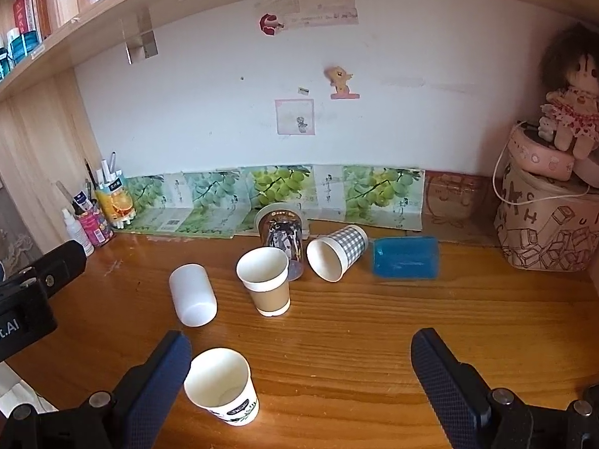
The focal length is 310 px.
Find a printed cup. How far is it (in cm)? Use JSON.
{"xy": [335, 251], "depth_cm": 45.4}
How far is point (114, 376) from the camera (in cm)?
38.3
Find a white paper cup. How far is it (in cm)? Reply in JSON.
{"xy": [192, 292], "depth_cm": 43.3}
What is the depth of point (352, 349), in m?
0.394
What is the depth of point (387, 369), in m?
0.363
